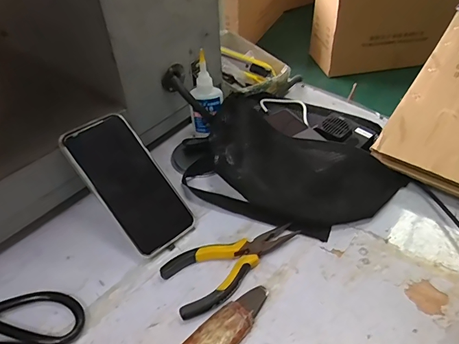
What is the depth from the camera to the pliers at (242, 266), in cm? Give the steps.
Edge pixels: (181, 318), (300, 232)
Actual size parallel to the image plane ≈ 16.1 cm
Size in the image = √((300 - 181)² + (318 - 232)²) = 147 px
Focal length ≈ 390 px
Depth = focal length × actual size / size in the image = 390 × 16.1 / 147 = 42.7 cm
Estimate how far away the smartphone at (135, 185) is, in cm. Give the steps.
Edge pixels: (83, 124), (170, 245)
Actual size parallel to the image plane ≈ 16.9 cm
Size in the image = √((170 - 83)² + (245 - 124)²) = 149 px
Depth = focal length × actual size / size in the image = 390 × 16.9 / 149 = 44.2 cm
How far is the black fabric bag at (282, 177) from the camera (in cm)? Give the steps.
Edge pixels: (210, 125), (386, 203)
Actual size parallel to the image plane ≈ 24.7 cm
Size in the image = √((386 - 210)² + (203 - 125)²) = 193 px
Depth = focal length × actual size / size in the image = 390 × 24.7 / 193 = 49.9 cm
